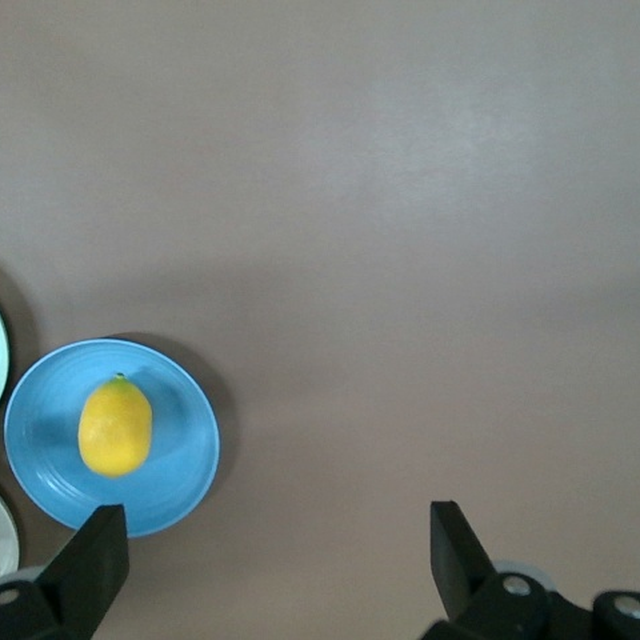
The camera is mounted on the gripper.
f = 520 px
how far ahead along the gripper direction is the plate located at column 167, row 487
Tell me briefly. Answer: Around 0.32 meters forward.
In this image, is the lemon less than 0.2 meters from the tips of the fingers? Answer yes or no. Answer: no
You're trying to reach the plate located at column 167, row 487. Move left or right? Answer in a sentence. Answer: I'm going with left.
